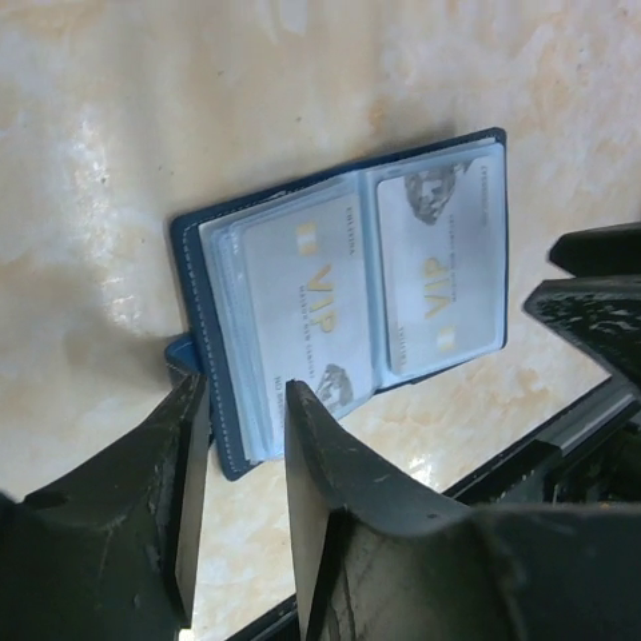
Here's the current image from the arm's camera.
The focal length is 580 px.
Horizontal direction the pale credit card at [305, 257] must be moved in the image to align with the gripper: left.
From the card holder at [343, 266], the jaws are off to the left as seen in the photo.
